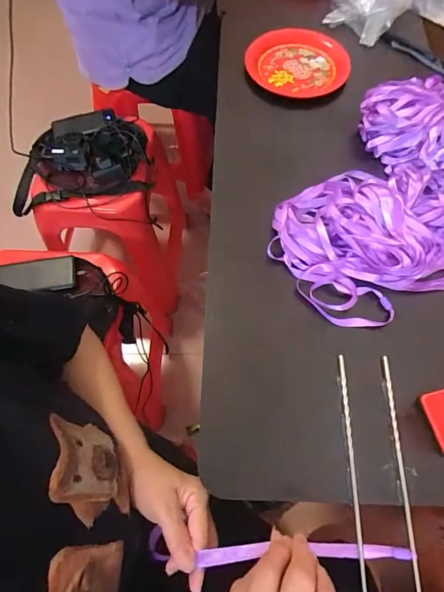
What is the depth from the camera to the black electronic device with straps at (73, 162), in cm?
93.8
